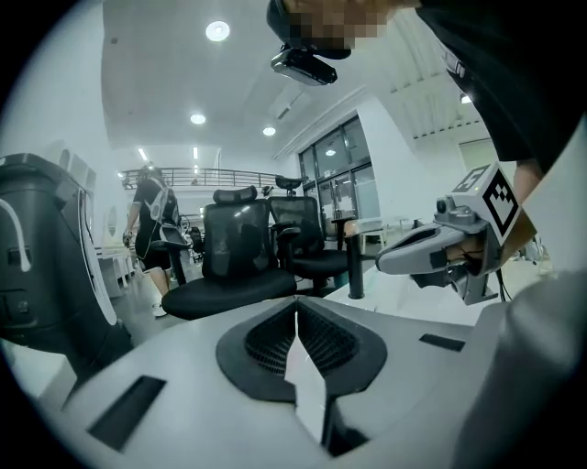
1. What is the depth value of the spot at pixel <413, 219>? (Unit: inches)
117.8 in
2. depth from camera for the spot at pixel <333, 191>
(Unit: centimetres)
527.0 cm
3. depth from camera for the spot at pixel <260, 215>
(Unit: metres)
1.058 m
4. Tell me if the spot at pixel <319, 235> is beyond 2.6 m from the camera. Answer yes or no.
No
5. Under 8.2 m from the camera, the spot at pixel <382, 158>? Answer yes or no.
Yes
